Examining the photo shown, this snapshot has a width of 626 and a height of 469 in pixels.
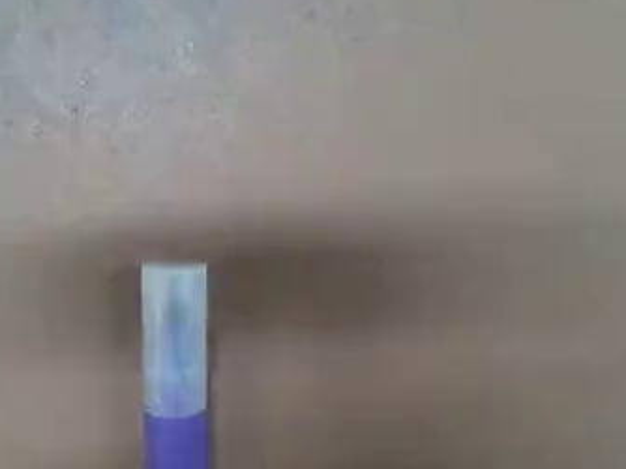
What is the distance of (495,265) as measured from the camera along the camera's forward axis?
0.595 feet

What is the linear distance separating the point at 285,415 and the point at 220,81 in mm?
81

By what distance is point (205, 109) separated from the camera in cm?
17.0

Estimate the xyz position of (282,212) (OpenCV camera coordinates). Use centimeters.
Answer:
(-0.8, -0.5, 17.4)

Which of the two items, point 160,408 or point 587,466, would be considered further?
point 587,466

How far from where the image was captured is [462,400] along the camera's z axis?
18.3 cm

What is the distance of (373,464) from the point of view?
0.18 meters

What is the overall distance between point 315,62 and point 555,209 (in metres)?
0.07

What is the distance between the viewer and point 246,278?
6.83 inches

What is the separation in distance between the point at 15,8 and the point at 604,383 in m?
0.17

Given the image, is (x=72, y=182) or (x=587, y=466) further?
(x=587, y=466)

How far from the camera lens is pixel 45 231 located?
0.17 m

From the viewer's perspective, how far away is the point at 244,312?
0.17 meters

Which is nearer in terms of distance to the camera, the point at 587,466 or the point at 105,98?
the point at 105,98

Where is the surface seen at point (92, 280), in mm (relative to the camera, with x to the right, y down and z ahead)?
(-53, 11, 169)

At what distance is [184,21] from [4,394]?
0.10 meters

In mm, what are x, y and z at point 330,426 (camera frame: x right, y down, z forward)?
(4, 48, 179)

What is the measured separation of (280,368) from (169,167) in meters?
0.06

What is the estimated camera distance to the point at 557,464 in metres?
0.19

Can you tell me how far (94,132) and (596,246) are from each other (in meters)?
0.12

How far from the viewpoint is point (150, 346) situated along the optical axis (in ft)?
0.55
